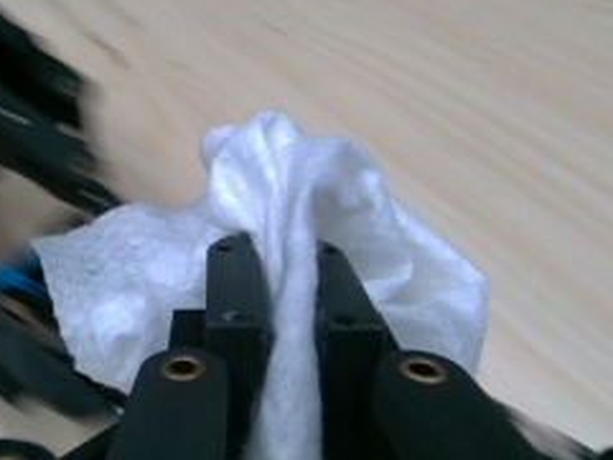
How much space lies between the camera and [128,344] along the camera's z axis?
0.098 m

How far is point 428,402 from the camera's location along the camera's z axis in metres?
0.065

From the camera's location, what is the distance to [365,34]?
300 millimetres

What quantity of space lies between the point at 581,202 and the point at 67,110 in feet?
0.637

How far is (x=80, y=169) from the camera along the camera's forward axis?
0.465 feet

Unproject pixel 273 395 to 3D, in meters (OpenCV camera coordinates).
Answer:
(-0.005, 0.023, 0.076)

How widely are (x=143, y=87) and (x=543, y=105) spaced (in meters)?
0.186

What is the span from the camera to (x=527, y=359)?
18.9cm

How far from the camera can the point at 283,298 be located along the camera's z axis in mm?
87

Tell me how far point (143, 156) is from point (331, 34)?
0.127m

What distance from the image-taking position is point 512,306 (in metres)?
0.202

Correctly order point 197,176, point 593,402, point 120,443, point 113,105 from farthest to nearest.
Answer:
point 113,105 → point 197,176 → point 593,402 → point 120,443

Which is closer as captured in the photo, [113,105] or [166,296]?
[166,296]

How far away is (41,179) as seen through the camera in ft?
0.485

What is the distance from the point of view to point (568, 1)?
0.328 metres

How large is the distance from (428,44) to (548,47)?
58 millimetres

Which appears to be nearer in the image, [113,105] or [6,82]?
[6,82]

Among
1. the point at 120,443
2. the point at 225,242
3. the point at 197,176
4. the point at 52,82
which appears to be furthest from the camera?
the point at 197,176

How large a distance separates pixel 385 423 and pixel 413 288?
54mm

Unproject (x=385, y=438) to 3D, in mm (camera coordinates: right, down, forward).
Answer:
(8, 23, 63)

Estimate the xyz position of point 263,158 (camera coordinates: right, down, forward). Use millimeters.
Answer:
(-8, -13, 104)

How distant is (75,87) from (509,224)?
0.540 ft

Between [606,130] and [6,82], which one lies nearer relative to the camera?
[6,82]
